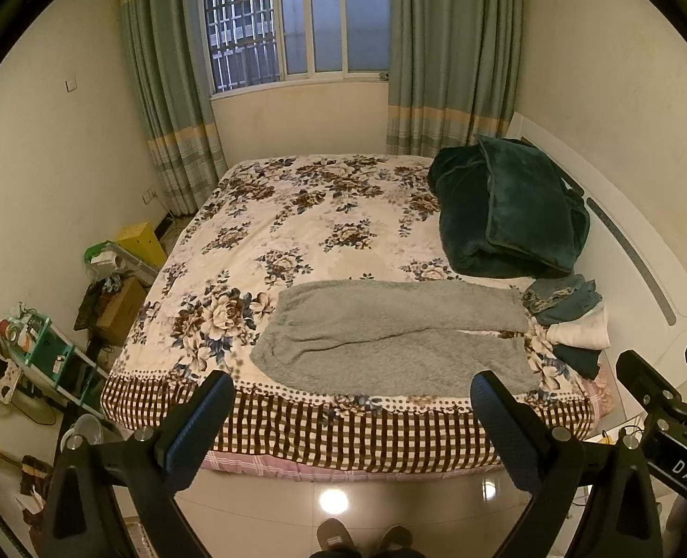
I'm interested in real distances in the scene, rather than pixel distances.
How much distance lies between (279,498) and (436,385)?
796 millimetres

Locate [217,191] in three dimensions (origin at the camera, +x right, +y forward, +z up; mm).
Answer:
(-786, 1607, 545)

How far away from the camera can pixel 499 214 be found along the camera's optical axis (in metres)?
0.893

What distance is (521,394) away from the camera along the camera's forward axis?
0.700m

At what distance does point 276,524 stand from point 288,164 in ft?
6.437

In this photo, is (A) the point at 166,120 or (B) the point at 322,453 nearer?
(B) the point at 322,453

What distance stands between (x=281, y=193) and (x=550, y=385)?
1.507 metres

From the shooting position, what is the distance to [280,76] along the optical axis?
1726mm

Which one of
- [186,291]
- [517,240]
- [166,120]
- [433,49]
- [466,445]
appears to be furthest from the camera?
[166,120]

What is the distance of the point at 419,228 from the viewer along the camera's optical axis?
4.070 ft

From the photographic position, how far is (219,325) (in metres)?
0.915

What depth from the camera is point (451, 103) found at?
1606 millimetres

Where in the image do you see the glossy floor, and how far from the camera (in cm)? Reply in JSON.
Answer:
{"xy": [333, 501], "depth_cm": 88.4}

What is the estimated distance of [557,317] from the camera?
32.45 inches

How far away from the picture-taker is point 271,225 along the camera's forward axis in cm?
128.4

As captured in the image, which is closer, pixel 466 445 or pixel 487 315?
pixel 466 445

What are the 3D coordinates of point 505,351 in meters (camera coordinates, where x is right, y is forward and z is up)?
(0.519, 0.799, -0.231)

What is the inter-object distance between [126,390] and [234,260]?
2.254 ft
